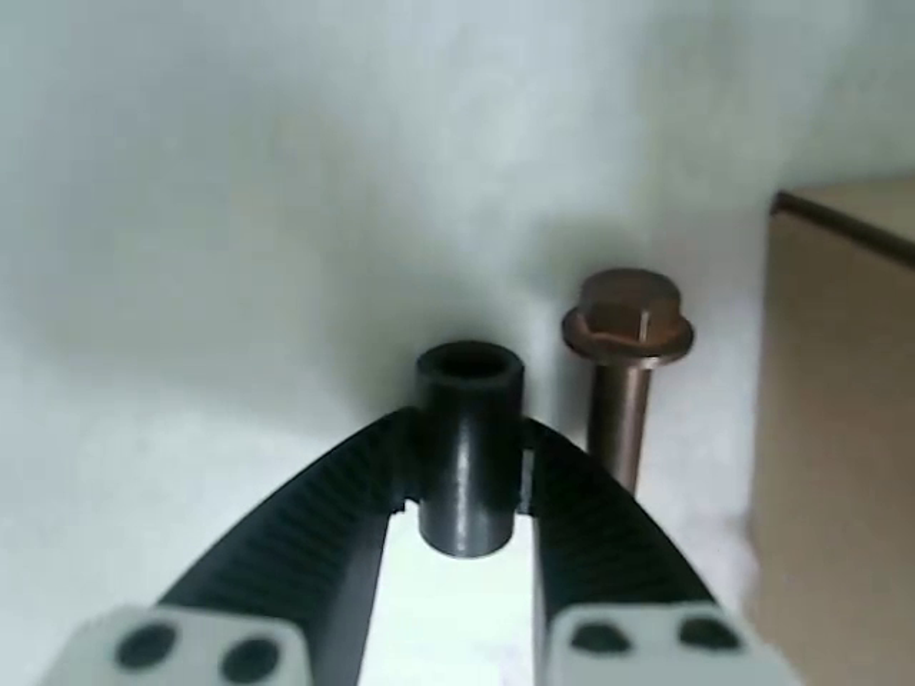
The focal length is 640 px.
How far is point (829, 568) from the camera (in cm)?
13.4
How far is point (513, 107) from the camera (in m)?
0.12
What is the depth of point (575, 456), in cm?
11.9
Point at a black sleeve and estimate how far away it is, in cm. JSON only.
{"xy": [468, 488], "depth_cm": 12.3}
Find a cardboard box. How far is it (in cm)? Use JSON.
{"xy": [844, 430], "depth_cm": 11.9}
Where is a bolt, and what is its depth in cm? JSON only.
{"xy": [628, 375], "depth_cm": 12.3}
